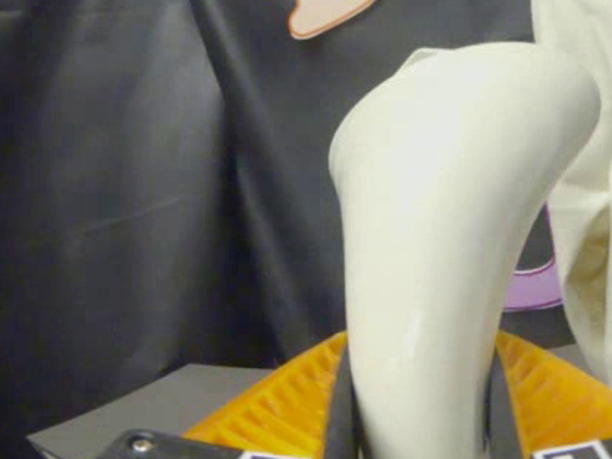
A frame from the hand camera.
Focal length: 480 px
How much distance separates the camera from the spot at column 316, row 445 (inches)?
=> ~3.7 in.
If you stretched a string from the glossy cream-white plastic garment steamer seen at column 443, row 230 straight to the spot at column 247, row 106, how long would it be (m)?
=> ~0.683 m.
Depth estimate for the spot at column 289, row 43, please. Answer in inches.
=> ~27.2 in.
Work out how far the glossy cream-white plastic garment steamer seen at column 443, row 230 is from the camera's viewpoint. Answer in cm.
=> ~11.0 cm.
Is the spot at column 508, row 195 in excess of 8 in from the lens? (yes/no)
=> No.
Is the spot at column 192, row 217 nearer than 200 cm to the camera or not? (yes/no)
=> Yes.
